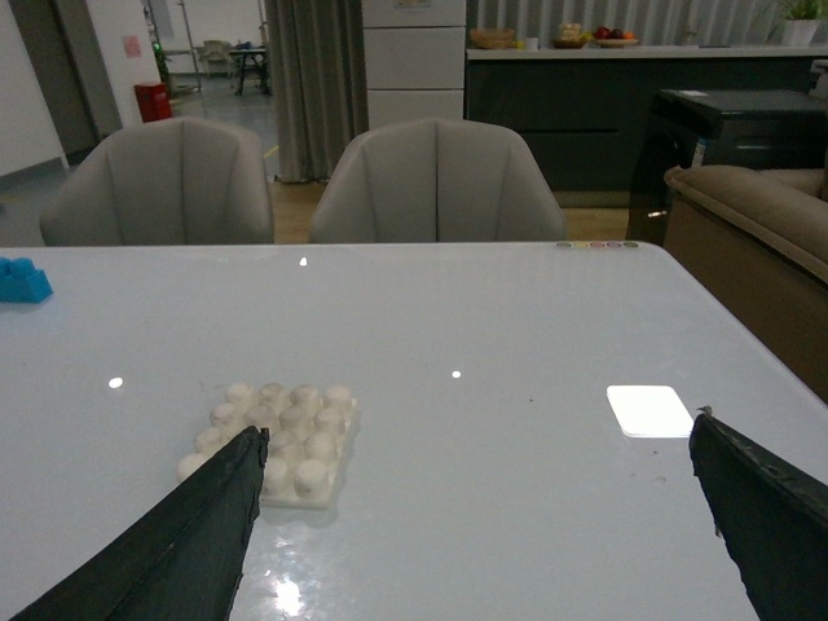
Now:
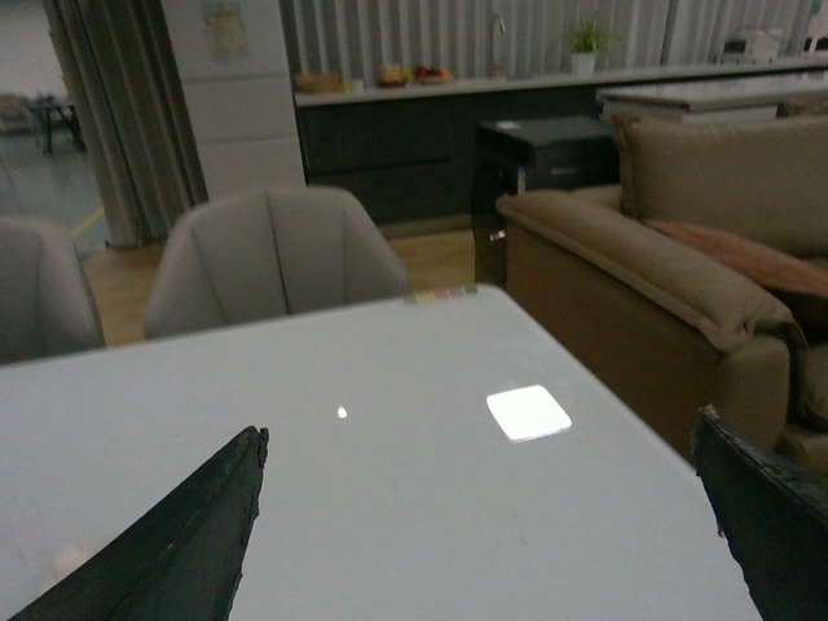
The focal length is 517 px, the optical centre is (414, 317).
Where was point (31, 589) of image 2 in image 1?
[208, 407]
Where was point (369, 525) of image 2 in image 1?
[499, 426]
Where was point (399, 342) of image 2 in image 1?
[547, 279]
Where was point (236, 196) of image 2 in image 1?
[407, 123]
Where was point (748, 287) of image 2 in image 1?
out of view
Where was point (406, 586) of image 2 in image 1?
[531, 483]
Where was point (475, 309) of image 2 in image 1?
[632, 262]
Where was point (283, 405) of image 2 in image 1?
[428, 314]
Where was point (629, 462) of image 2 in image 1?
[795, 430]
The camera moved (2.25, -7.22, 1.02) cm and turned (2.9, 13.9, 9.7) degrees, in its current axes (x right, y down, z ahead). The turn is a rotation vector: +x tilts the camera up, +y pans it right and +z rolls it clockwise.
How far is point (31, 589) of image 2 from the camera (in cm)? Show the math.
Same point in image 1: (208, 407)
Lens distortion: small
Without the rotation = (208, 407) rotated by (-2.9, -13.9, -9.7) degrees = (65, 499)
Shift in y = 499 − 589 = -90 px
Pixels from centre = 499 − 317 = 182 px
Depth = (focal length × move down − pixels from centre × move ahead) ÷ shift = (517 × (-7.22) − 182 × 1.02) ÷ (-90) = (-3732.74 − 185.64) ÷ (-90) = -3918.38 ÷ (-90) = 43.5 cm
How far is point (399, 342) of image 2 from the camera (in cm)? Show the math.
Same point in image 1: (547, 279)
Lens distortion: small
Without the rotation = (547, 279) rotated by (-2.9, -13.9, -9.7) degrees = (413, 295)
Shift in y = 295 − 342 = -47 px
Pixels from centre = 295 − 317 = -22 px
Depth = (focal length × move down − pixels from centre × move ahead) ÷ shift = (517 × (-7.22) − (-22) × 1.02) ÷ (-47) = (-3732.74 − (-22.44)) ÷ (-47) = -3710.3 ÷ (-47) = 78.9 cm
